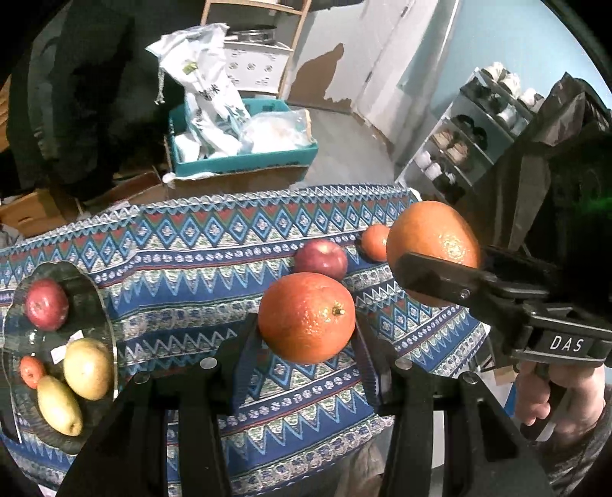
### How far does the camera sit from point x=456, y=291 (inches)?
I'd say 3.4 inches.

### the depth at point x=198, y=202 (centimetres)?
Somewhere near 31.7 centimetres.

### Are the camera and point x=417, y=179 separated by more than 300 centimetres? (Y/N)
N.

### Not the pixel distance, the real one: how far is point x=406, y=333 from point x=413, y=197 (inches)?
Looks like 12.9 inches.

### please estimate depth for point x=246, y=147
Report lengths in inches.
19.5 inches.

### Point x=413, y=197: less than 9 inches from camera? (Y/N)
N.

